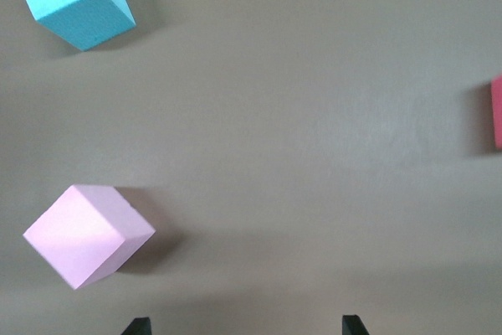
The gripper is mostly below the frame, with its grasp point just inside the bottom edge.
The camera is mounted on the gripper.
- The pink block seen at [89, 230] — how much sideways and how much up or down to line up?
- left 0.129 m, up 0.027 m
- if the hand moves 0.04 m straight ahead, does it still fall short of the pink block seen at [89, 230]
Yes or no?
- yes
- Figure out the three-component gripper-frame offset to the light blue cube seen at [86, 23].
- left 0.145 m, up 0.199 m, forward 0.136 m
